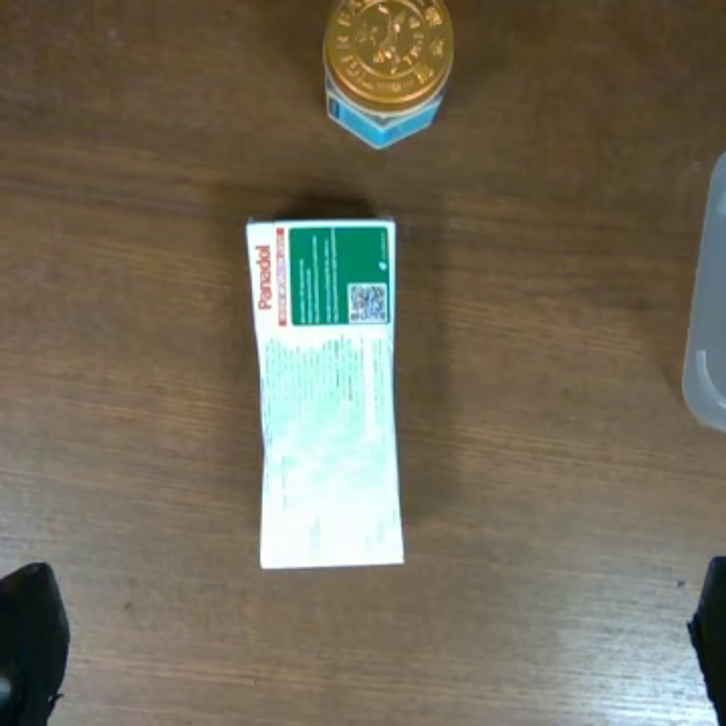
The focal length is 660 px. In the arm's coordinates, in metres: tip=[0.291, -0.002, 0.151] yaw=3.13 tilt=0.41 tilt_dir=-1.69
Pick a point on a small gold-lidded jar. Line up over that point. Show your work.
Small gold-lidded jar: pixel (388, 47)
Going straight down, the gripper lands at: (366, 445)
Gap right in the picture ≈ 0.005 m
Gap up in the picture ≈ 0.125 m
Picture right, in the arm's axes = (cos(yaw), sin(yaw)) = (cos(3.13), sin(3.13)) = (-1.000, 0.012)
Picture up, in the arm's axes = (-sin(yaw), cos(yaw)) = (-0.012, -1.000)
Move = gap right * picture right + gap up * picture up = 0.005 * (-1.000, 0.012) + 0.125 * (-0.012, -1.000) = (-0.007, -0.125) m
Goal = tip + move = (0.291, -0.002) + (-0.007, -0.125) = (0.284, -0.127) m
Length of the move = sqrt((-0.007)^2 + (-0.125)^2) = 0.125 m
Already lined up (within 0.02 m)? 0.125 >= 0.02, so no
